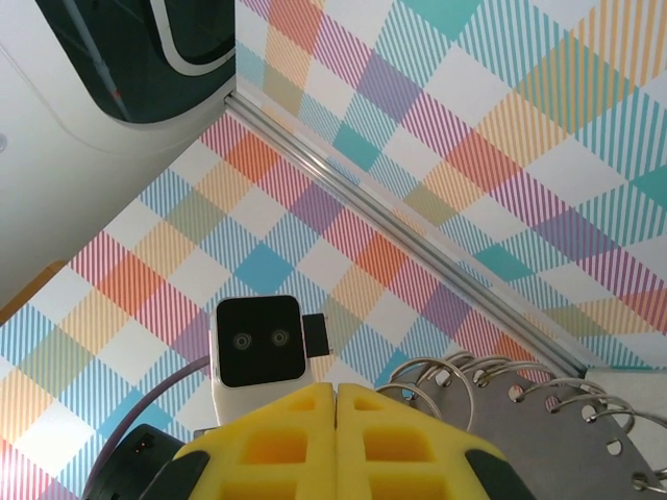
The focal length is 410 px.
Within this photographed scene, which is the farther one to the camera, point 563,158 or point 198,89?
point 198,89

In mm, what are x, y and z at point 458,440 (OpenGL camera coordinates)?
(21, -30, -66)

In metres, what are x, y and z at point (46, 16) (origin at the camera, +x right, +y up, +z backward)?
(-1.112, 0.927, -1.600)

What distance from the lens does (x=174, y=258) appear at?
2.563ft

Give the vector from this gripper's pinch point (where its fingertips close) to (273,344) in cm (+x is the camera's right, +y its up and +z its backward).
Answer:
(-2.8, -0.9, -10.3)

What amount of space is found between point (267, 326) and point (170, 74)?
2.649 m

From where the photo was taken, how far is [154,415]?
70.6 cm

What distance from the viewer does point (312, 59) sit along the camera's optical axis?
65.4cm

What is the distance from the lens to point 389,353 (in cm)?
81.7

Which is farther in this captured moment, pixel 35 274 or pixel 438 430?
pixel 35 274

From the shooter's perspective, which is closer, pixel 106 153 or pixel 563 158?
pixel 563 158

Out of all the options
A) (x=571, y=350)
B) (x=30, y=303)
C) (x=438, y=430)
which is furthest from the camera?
(x=571, y=350)

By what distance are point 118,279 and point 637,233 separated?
2.700ft

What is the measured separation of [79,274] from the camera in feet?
2.425

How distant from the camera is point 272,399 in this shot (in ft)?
0.619

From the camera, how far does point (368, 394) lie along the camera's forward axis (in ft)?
0.272

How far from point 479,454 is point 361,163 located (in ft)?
2.500

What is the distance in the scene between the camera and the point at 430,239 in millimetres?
852

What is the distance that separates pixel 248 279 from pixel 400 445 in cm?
74.8

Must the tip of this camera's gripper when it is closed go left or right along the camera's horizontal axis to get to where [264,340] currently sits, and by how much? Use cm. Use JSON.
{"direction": "left", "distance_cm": 3.2}

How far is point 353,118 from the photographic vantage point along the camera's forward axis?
2.305 feet

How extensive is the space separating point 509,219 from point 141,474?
0.614m

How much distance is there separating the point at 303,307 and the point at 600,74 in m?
0.588

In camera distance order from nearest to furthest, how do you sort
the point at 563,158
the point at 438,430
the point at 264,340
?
the point at 438,430 → the point at 264,340 → the point at 563,158

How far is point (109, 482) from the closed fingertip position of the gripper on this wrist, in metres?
0.178

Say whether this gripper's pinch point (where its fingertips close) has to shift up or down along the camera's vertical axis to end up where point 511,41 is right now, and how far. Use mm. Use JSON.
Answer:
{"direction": "up", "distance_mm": 261}

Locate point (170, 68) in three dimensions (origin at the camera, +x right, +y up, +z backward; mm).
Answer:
(-933, 1081, -2399)
